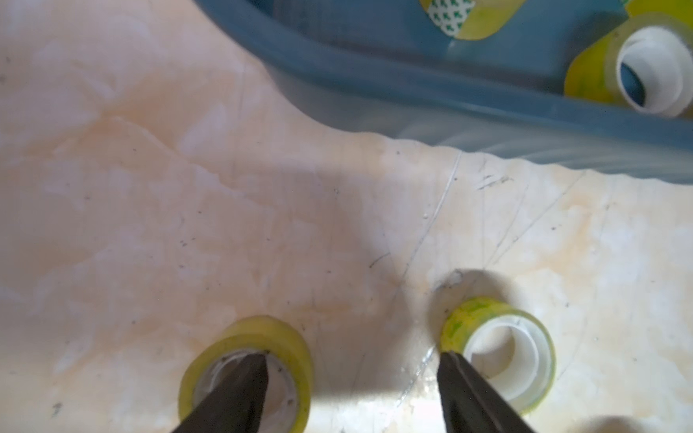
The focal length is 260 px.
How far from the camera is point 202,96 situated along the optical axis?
10.8 cm

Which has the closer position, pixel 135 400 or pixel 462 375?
pixel 462 375

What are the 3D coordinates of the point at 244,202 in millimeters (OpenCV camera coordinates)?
(-41, -5, 109)

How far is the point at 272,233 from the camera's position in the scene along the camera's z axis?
0.11 meters

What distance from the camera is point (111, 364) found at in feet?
0.34

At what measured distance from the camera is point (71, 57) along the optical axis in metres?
0.11

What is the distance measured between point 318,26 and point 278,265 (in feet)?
0.31

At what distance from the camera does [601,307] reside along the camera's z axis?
0.12 m

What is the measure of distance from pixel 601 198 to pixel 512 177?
0.04 m

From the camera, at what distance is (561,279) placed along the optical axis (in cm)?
11.8

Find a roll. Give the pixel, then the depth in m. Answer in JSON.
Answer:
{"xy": [292, 346], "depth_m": 0.098}

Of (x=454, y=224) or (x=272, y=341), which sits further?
(x=454, y=224)

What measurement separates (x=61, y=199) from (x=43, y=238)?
0.050 feet

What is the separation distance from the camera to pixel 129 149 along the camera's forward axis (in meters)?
0.11

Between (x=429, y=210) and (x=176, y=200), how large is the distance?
0.10m

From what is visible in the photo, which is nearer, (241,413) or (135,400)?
(241,413)

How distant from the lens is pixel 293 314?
4.33 inches

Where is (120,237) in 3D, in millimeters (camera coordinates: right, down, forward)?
(-89, 8, 106)
